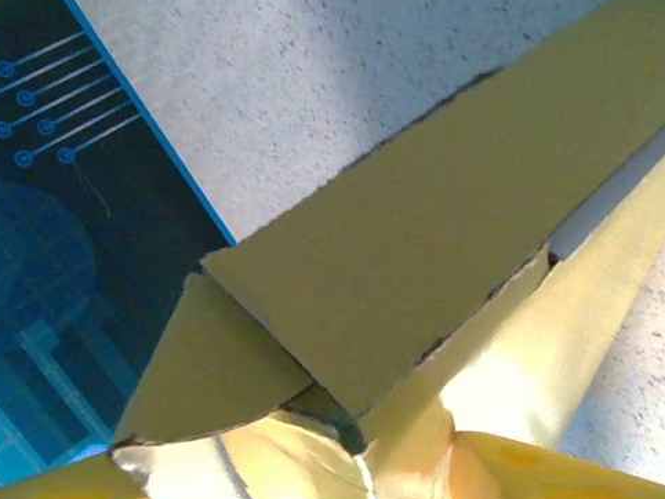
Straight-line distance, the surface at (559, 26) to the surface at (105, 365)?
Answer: 0.574 metres
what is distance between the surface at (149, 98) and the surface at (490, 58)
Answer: 0.426 metres
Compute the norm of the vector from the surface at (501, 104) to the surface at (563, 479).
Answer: 0.066 metres
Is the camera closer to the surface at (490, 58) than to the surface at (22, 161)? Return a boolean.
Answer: True
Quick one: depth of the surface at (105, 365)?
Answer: 0.594 metres
